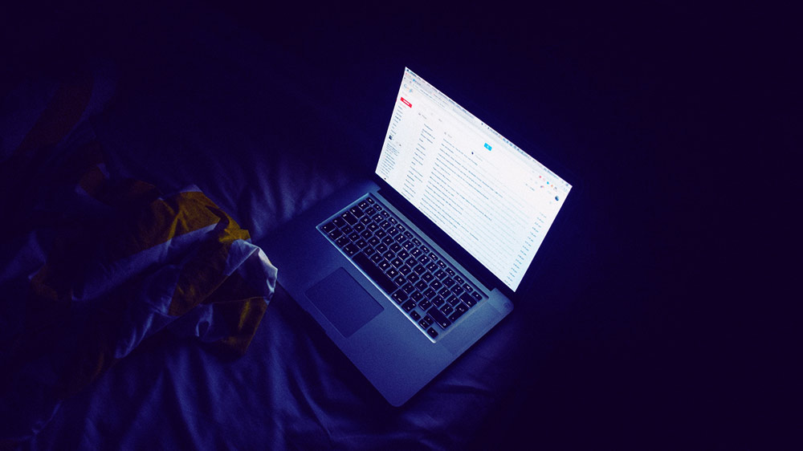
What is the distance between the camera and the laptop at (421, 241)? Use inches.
36.3 in
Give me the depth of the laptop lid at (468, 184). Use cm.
83.1 cm
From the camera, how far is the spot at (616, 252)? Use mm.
813 mm
